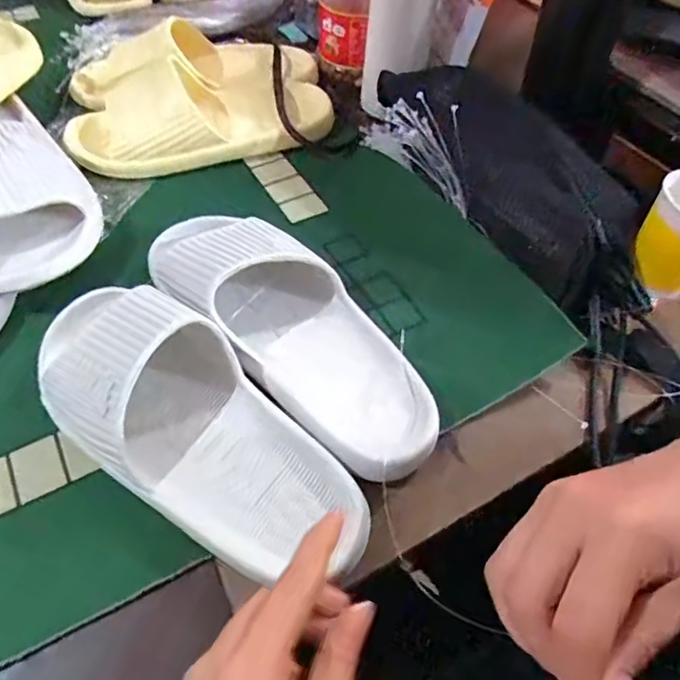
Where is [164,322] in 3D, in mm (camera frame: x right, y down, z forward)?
(-108, -10, 332)

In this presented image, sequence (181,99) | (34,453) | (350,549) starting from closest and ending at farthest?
(350,549)
(34,453)
(181,99)

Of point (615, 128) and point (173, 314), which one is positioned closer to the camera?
point (173, 314)

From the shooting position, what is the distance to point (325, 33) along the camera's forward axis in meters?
0.593

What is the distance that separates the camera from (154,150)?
0.497 metres

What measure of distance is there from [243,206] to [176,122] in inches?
3.70

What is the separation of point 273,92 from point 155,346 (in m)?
0.371

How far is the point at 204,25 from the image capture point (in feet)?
2.200

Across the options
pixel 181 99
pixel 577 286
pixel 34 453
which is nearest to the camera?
pixel 34 453

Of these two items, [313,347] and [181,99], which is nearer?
[313,347]

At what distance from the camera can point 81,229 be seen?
44.2 centimetres

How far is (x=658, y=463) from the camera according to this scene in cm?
26.7

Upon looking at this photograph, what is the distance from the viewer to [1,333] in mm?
401

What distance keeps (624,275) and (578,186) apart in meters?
0.085

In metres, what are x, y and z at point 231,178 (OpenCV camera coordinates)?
(-0.104, -0.154, 0.521)

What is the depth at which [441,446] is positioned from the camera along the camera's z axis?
1.213ft

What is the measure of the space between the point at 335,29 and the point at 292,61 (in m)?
0.062

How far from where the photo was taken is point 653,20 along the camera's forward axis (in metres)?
0.501

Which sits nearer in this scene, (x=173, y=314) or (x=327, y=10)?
(x=173, y=314)

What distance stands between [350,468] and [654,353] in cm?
25.4

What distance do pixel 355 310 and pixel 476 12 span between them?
32.7cm

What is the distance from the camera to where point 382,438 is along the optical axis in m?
0.350

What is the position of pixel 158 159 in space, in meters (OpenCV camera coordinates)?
(-0.169, -0.168, 0.505)
